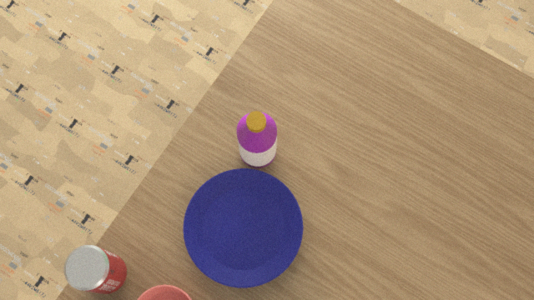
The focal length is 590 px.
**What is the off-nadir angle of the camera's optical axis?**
16 deg.

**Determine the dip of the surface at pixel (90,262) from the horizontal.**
0 deg.

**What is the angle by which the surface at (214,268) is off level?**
32 deg.

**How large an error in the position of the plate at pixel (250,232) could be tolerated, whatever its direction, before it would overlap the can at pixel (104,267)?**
10.4 cm.

